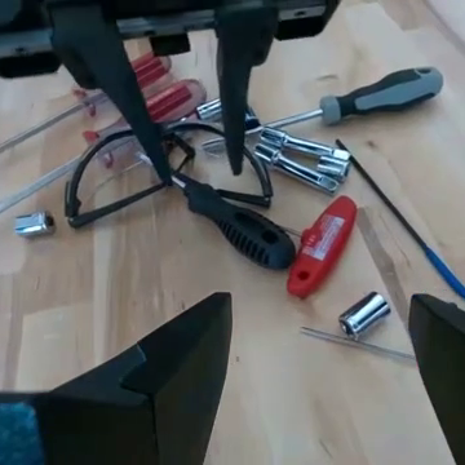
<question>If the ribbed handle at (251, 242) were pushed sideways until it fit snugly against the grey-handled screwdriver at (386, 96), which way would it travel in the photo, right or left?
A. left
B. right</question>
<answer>B. right</answer>
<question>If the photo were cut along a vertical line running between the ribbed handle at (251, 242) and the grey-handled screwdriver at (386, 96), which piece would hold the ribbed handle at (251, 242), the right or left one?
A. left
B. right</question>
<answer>A. left</answer>
